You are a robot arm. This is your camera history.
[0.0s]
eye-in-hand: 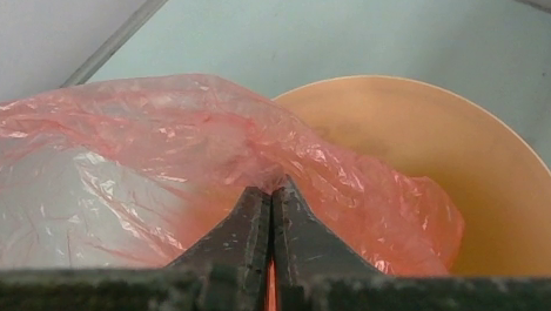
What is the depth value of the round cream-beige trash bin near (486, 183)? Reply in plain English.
As far as I can tell, the round cream-beige trash bin near (486, 183) is 13.6 in from the camera.
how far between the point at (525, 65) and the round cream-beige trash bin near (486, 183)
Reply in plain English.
The estimated distance from the round cream-beige trash bin near (486, 183) to the point at (525, 65) is 12.6 in.
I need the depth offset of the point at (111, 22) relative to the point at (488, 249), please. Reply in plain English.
Along the optical axis, the point at (111, 22) is offset behind the point at (488, 249) by 17.2 in.
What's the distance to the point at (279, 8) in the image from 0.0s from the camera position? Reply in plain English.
In camera coordinates, the point at (279, 8) in the image from 0.0s has a depth of 27.8 in.
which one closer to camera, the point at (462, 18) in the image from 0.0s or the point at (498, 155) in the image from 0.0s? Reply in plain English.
Comparing how far the point at (462, 18) in the image from 0.0s and the point at (498, 155) in the image from 0.0s are from the camera, the nearer is the point at (498, 155) in the image from 0.0s.
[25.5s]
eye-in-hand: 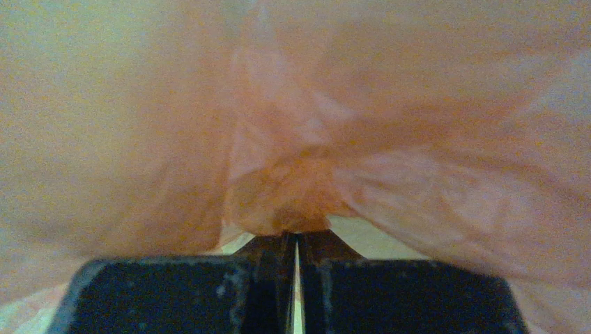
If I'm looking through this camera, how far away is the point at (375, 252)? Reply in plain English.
The scene depth at the point at (375, 252) is 5.9 in.
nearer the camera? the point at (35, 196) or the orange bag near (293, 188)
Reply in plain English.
Of the point at (35, 196) and the orange bag near (293, 188), the lower depth value goes to the orange bag near (293, 188).
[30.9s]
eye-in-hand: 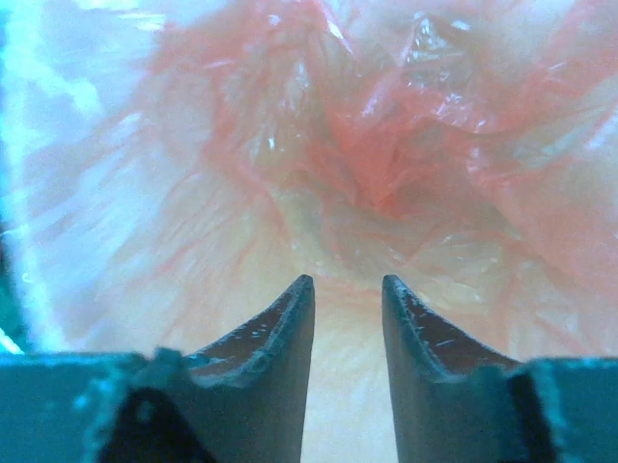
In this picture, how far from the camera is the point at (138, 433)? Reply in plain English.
From the viewpoint of this photo, the point at (138, 433) is 1.3 in away.
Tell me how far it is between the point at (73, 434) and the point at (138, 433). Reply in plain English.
Measured point to point, the point at (73, 434) and the point at (138, 433) are 0.2 in apart.
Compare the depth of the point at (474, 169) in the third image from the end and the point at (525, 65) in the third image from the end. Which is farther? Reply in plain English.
Comparing the point at (474, 169) in the third image from the end with the point at (525, 65) in the third image from the end, the object at greater depth is the point at (525, 65) in the third image from the end.
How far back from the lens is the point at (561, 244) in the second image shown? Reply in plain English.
The distance between the lens and the point at (561, 244) in the second image shown is 6.1 in.
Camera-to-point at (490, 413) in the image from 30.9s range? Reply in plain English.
Relative to the camera, the point at (490, 413) in the image from 30.9s sits at a depth of 1.4 in.
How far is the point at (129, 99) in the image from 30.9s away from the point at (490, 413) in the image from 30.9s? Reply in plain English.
The actual distance between the point at (129, 99) in the image from 30.9s and the point at (490, 413) in the image from 30.9s is close to 13.3 in.
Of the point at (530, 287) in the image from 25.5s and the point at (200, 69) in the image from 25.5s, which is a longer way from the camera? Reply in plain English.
Of the point at (530, 287) in the image from 25.5s and the point at (200, 69) in the image from 25.5s, the one with the larger depth is the point at (530, 287) in the image from 25.5s.
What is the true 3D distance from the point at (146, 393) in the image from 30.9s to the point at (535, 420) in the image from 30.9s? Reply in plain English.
A string stretched from the point at (146, 393) in the image from 30.9s to the point at (535, 420) in the image from 30.9s would measure 1.2 in.
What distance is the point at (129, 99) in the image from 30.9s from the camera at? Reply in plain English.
In camera coordinates, the point at (129, 99) in the image from 30.9s has a depth of 12.6 in.
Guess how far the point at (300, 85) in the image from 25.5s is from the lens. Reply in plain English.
The estimated depth of the point at (300, 85) in the image from 25.5s from the camera is 5.6 in.
